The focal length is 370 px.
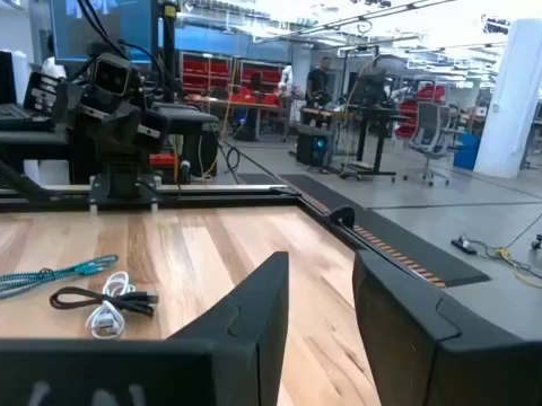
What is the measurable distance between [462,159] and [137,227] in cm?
598.1

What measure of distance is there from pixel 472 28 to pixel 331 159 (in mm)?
2807

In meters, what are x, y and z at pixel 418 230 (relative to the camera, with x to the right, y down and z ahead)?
(1.334, 0.251, 3.248)

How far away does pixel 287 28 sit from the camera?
5386 millimetres

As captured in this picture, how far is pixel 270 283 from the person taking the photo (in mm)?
81

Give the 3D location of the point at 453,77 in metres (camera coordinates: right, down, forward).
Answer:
(2.782, -1.918, 5.431)

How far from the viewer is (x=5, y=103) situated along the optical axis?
5.448ft

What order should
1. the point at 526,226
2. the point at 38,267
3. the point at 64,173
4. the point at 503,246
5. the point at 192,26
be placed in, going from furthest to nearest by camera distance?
the point at 192,26, the point at 526,226, the point at 503,246, the point at 64,173, the point at 38,267

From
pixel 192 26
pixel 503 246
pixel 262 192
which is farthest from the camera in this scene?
pixel 192 26

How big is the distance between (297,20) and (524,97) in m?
3.42

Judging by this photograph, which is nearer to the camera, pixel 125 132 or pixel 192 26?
pixel 125 132

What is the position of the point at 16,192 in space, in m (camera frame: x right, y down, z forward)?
(-0.486, -0.020, 0.717)

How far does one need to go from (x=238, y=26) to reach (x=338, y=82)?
1.65 meters

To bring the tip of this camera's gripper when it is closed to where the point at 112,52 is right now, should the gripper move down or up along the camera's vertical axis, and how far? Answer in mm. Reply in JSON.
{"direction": "up", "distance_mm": 254}

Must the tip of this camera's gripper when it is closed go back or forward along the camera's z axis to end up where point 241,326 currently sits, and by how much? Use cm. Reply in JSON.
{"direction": "back", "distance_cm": 4.5}

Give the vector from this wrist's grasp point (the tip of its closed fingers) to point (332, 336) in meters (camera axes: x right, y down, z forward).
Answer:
(0.052, 0.128, 0.289)

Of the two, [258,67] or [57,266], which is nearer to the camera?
[57,266]

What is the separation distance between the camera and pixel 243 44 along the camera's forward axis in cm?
536.6

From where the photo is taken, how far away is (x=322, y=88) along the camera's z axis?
5299 mm

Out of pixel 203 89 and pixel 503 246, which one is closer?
pixel 503 246

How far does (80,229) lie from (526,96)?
6.03m

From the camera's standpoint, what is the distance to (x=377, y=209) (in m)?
3.74

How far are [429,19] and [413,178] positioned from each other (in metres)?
2.35

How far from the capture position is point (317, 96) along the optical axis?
17.432 feet

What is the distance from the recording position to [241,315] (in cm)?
6.7

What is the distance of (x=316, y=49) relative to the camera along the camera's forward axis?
5.51 metres

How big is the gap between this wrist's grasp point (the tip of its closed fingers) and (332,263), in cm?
47.9
